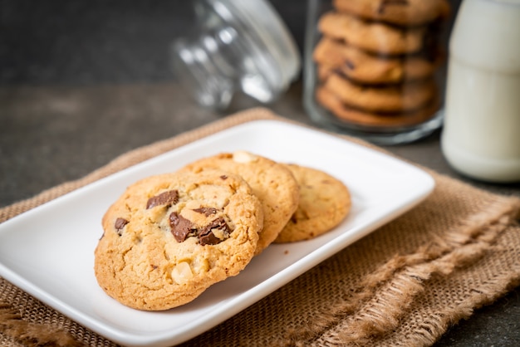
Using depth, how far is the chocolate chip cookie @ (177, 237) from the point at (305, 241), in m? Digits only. 0.067
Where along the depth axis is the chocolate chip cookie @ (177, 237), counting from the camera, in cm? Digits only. 39.8
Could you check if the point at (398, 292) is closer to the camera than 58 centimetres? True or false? True
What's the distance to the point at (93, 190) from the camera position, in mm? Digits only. 463
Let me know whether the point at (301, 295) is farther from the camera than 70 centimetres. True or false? False
